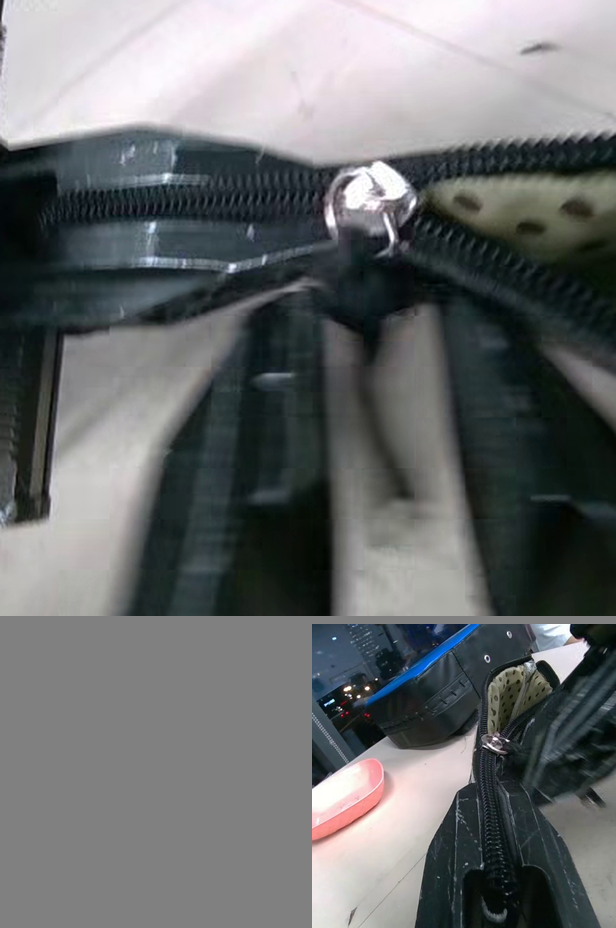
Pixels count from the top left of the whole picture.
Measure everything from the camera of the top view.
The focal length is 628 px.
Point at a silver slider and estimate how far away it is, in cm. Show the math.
Position in the image: (370, 199)
Edges: (330, 185), (403, 223)
Size in the image = sqrt((403 - 330)^2 + (223 - 185)^2) = 82 px
True size ≈ 1.1 cm
Depth = focal length * true size / size in the image = 628 * 1.1 / 82 = 8.4 cm
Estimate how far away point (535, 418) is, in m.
0.065
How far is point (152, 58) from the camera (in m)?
0.345
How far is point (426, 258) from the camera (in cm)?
7.9
